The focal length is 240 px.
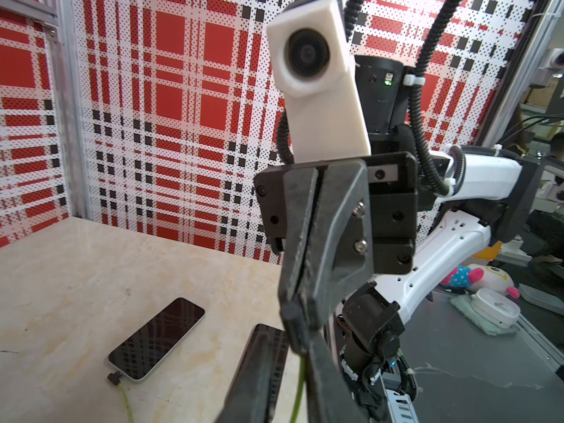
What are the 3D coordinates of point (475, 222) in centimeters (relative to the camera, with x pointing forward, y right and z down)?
(37.8, 31.4, 1.7)

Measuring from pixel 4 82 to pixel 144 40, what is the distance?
28.9 cm

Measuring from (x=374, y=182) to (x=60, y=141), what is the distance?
82.2 centimetres

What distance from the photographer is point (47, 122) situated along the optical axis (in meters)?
0.59

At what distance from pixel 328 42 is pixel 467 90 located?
2.080ft

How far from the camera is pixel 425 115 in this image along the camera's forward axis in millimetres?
576

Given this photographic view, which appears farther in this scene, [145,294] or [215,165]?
[215,165]

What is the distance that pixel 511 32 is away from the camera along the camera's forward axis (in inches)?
19.76

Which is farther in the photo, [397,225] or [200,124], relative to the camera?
[200,124]

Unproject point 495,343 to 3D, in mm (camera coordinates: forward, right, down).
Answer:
(550, 503, 290)

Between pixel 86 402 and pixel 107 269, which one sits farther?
pixel 107 269

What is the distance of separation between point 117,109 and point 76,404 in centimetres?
59.9

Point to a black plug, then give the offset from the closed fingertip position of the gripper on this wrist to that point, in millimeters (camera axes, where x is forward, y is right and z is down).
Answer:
[114, 377], offset (247, -239, 170)

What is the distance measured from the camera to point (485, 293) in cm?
63.4

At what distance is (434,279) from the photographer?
1.249 feet

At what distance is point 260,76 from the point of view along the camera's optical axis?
1.857ft

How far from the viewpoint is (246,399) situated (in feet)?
0.21

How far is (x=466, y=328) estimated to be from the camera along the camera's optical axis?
0.58 meters
